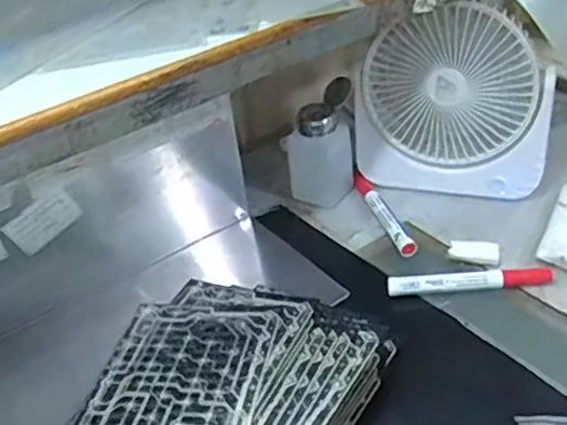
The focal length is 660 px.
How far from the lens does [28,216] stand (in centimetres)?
57.3

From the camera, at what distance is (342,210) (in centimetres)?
71.9

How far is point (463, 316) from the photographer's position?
56.6cm

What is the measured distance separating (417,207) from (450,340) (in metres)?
0.19

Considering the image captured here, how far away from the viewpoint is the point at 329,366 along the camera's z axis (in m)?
0.45

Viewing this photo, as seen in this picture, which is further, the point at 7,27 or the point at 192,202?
the point at 192,202

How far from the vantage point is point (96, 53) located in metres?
0.46

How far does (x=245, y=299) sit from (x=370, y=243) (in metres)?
0.19

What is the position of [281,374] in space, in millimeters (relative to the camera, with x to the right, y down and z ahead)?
(-1, 111, 451)

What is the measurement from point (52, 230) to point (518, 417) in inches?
16.35

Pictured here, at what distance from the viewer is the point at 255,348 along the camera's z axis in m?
0.48

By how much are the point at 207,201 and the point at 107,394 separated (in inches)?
10.19

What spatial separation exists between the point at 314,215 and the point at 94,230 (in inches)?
9.04

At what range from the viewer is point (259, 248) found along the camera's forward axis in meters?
0.71

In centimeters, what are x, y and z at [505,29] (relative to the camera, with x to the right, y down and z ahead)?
(20.2, -16.6, 59.8)

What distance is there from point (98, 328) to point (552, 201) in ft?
1.56

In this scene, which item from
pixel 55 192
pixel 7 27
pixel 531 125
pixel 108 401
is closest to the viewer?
pixel 108 401

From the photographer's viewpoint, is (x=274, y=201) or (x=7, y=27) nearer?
(x=7, y=27)

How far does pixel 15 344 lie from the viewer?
2.077ft

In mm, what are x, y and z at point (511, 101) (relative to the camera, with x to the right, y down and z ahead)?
(222, -108, 640)

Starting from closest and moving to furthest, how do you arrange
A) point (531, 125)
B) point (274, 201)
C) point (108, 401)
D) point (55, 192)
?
point (108, 401) → point (55, 192) → point (531, 125) → point (274, 201)

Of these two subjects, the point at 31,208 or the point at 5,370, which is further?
the point at 5,370

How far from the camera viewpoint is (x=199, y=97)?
46.0 cm
